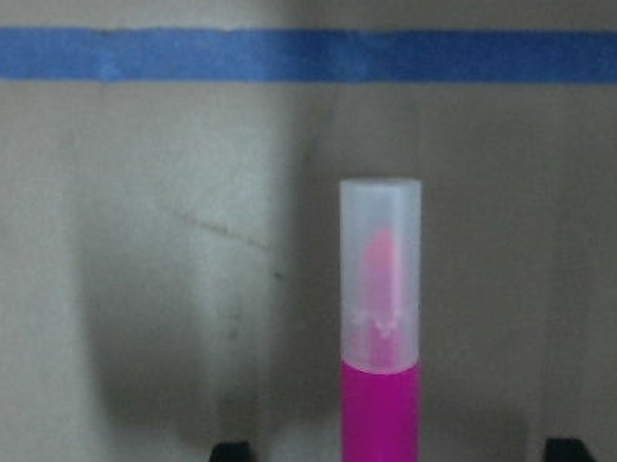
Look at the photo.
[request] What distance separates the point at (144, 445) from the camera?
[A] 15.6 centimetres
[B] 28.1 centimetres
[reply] A
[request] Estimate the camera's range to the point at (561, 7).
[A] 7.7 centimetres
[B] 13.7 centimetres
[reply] B
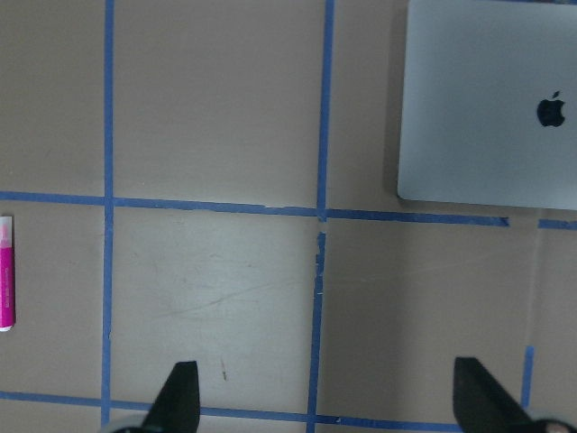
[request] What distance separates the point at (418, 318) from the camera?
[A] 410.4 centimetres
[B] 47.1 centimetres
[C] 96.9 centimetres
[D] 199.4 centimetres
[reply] B
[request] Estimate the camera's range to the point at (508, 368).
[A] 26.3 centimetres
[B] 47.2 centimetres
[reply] B
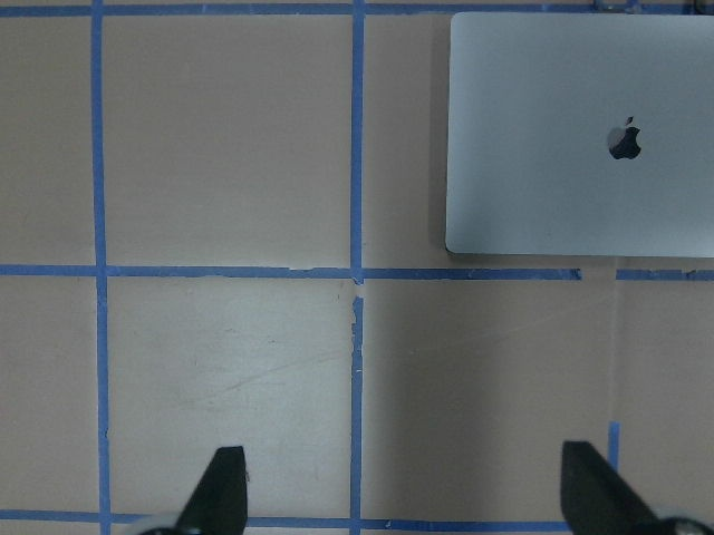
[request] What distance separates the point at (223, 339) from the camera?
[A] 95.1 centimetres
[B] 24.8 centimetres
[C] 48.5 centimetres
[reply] C
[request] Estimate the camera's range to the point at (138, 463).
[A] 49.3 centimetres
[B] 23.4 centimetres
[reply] A
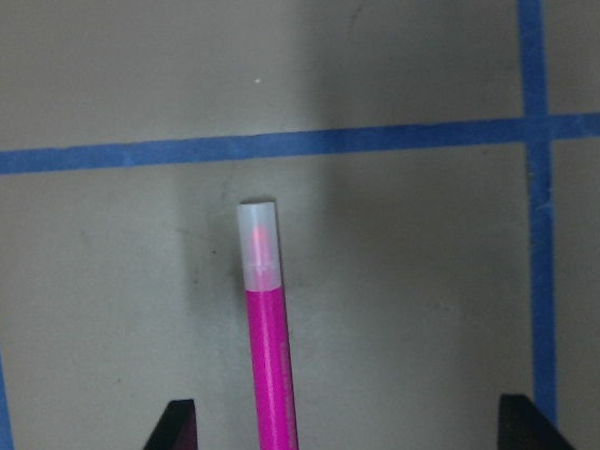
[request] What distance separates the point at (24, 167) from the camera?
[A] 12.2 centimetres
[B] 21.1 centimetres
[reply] B
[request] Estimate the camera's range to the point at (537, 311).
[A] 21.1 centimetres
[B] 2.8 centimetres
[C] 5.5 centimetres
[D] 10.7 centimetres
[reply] A
